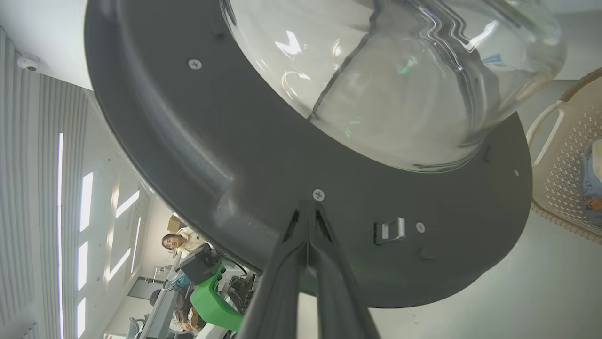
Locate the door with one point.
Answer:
(188, 141)

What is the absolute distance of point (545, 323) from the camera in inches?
13.97

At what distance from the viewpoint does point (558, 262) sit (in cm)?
36.6

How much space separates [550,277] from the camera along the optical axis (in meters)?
0.370

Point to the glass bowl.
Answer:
(400, 84)

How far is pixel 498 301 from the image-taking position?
431 mm

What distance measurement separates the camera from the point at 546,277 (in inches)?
14.80

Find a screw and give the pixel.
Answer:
(319, 194)

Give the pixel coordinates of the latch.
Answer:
[393, 230]

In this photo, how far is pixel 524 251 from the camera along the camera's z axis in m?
0.418
